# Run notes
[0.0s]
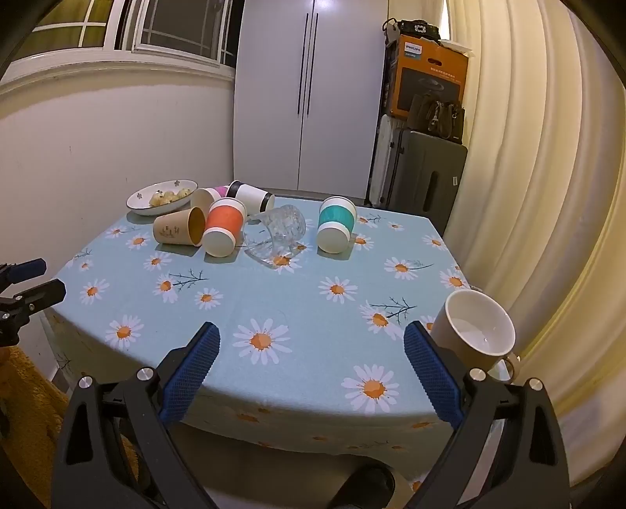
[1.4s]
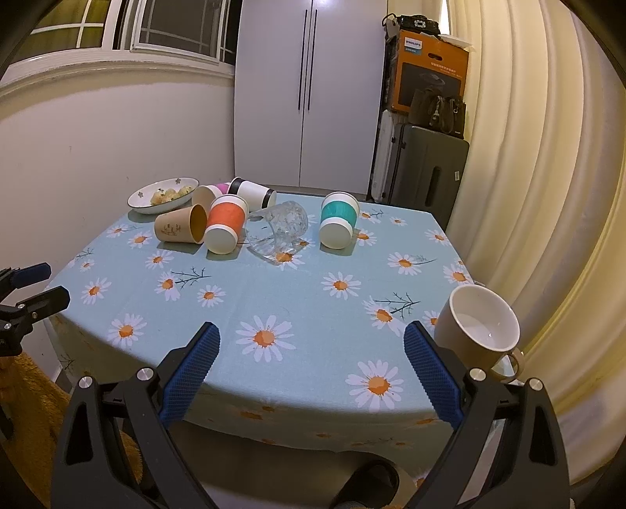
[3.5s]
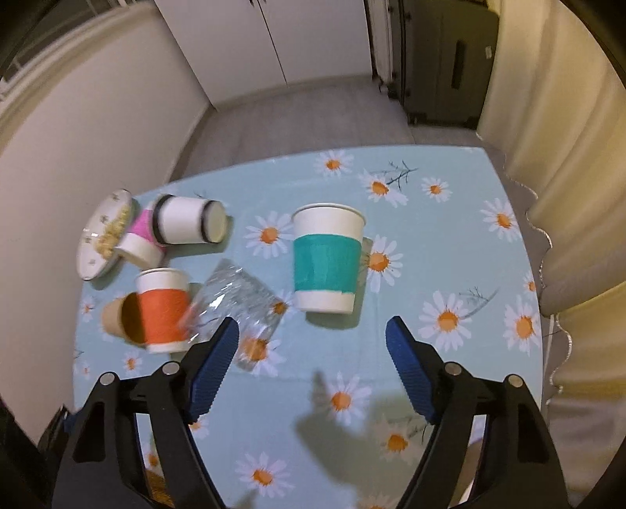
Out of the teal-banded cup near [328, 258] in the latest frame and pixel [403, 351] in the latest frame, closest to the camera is pixel [403, 351] in the latest frame.
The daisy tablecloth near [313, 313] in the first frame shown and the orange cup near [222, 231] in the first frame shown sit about 0.186 metres from each other.
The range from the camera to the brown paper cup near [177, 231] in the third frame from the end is 0.364 metres.
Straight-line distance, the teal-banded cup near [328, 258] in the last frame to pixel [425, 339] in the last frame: 0.130 metres.
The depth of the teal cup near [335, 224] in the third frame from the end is 0.392 metres.
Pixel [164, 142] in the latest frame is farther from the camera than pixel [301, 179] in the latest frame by 0.607 metres.
